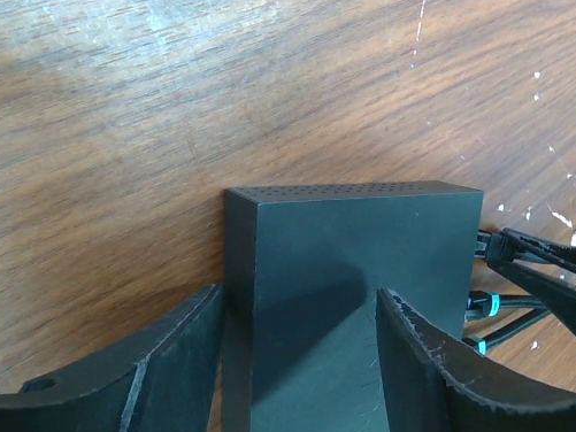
- From the camera, how far is the switch at pixel (x=342, y=275)? Answer in inches. A rough figure will do. Number only.
= 6
- Is the spot at pixel (x=18, y=22) nearer to the point the photo was taken from than the spot at pixel (x=239, y=261)? (Y/N)
= Y.
- dist the switch at pixel (x=342, y=275) to the spot at pixel (x=18, y=22)? Answer in inches. A rough figure will do. Number only.
= 4
- How far are the spot at pixel (x=159, y=224) and the spot at pixel (x=345, y=392) from each other? Answer in inches. A rough figure will do. Number only.
= 3
